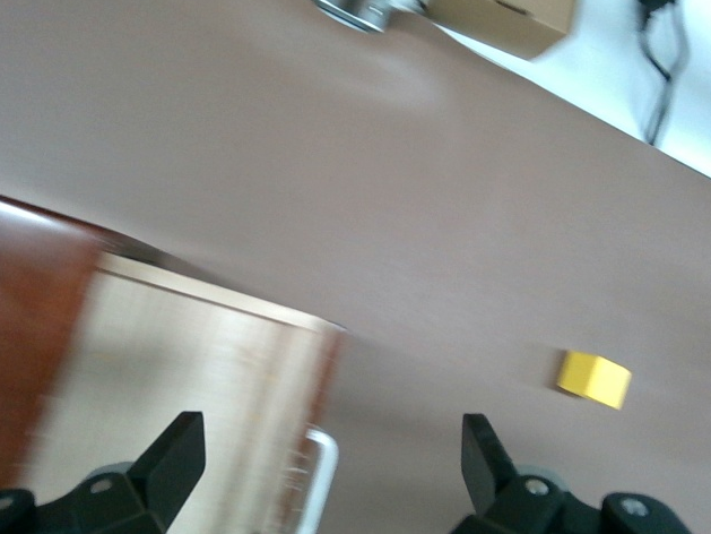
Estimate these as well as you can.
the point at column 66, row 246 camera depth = 0.22 m
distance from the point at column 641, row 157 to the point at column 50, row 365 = 0.70 m
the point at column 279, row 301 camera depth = 0.46 m
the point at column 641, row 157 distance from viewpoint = 0.60 m
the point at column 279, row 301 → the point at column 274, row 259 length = 0.04 m
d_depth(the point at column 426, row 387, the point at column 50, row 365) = 0.28 m
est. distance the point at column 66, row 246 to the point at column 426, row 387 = 0.39 m
